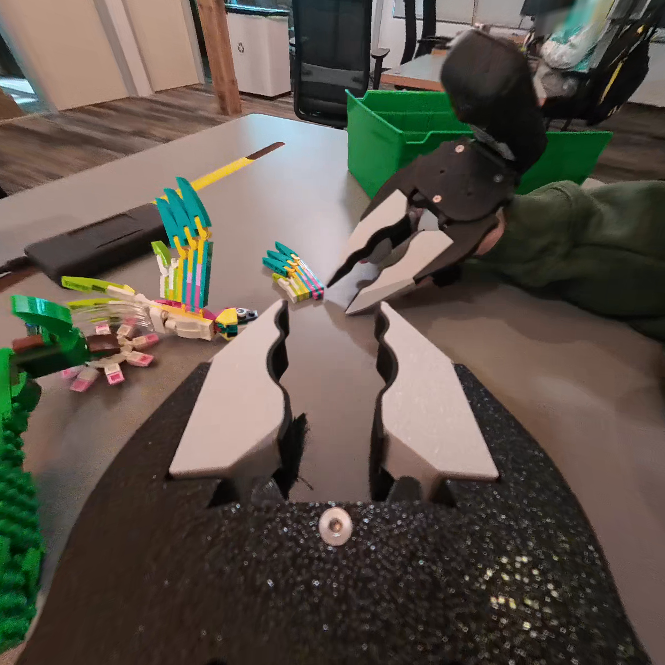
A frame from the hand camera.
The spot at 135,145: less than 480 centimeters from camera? yes
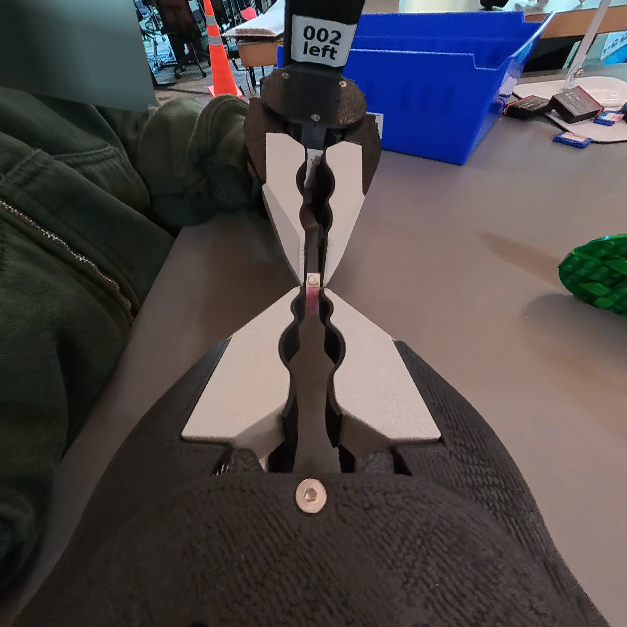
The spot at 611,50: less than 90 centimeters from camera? no
